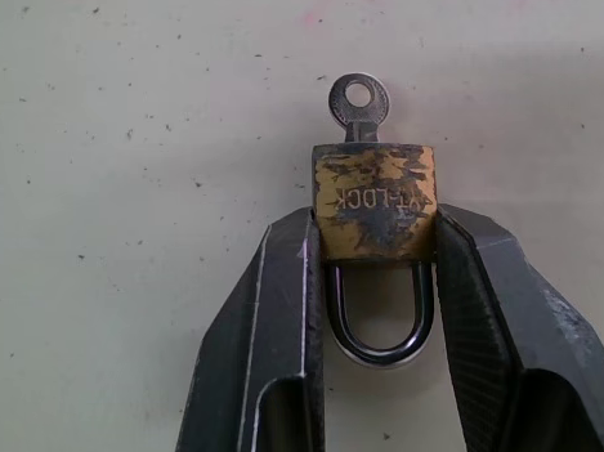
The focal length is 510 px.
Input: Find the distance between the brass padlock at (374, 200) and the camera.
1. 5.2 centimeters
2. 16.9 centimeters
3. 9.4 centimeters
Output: 3. 9.4 centimeters
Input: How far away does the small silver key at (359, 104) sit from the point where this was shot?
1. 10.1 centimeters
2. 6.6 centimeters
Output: 1. 10.1 centimeters
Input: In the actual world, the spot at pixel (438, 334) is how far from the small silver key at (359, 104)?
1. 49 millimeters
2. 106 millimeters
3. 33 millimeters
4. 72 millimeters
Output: 1. 49 millimeters
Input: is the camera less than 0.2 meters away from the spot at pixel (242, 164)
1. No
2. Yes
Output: 2. Yes
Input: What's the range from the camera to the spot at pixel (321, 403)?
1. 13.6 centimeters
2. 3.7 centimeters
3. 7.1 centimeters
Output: 3. 7.1 centimeters
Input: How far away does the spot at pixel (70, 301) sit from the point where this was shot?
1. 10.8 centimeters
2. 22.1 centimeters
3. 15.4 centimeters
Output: 1. 10.8 centimeters
